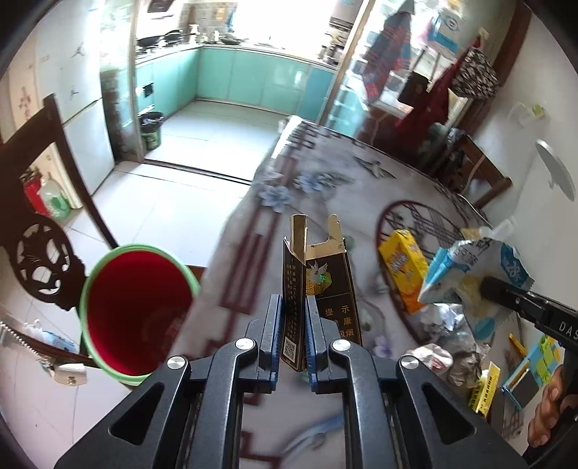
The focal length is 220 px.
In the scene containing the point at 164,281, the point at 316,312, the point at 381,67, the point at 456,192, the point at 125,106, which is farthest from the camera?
the point at 125,106

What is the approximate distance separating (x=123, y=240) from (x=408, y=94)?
5.544 feet

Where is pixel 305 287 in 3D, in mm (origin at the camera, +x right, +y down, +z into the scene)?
(8, 22, 109)

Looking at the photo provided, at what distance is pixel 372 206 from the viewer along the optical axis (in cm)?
45.3

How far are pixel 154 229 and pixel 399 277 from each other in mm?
1245

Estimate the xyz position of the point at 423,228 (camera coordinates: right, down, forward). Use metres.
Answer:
(0.321, -0.035, 0.465)

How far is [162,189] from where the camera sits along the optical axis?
1.291 m

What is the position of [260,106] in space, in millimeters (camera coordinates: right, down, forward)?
(-349, -1637, 2294)

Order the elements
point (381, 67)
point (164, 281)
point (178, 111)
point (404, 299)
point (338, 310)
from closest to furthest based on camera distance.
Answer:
1. point (338, 310)
2. point (404, 299)
3. point (164, 281)
4. point (381, 67)
5. point (178, 111)

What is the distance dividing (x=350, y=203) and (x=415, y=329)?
0.274 metres

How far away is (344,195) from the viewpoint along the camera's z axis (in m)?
0.446

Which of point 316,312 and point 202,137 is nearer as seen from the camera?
point 316,312

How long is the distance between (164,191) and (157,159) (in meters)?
0.416

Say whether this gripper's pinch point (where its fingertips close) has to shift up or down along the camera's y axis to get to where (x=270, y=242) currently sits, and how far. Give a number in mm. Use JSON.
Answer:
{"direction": "up", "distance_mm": 37}

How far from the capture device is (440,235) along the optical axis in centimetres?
47.7

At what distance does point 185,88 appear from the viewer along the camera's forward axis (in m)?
1.872

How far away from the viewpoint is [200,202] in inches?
51.40

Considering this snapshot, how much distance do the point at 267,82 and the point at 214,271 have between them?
2.534 metres

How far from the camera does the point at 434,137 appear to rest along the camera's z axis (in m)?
0.980

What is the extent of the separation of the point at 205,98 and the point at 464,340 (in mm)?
3105

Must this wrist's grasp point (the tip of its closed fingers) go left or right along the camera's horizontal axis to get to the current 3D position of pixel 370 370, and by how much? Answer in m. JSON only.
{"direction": "right", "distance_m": 0.028}

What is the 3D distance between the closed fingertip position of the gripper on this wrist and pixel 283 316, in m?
0.020

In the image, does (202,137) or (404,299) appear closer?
(404,299)

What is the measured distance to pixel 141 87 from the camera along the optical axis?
117.4 centimetres

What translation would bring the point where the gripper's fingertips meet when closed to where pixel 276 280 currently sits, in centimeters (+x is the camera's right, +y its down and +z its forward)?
(-1.7, 1.5, 16.8)

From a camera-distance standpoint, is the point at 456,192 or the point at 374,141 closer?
the point at 456,192

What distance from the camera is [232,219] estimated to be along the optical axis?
0.361 meters
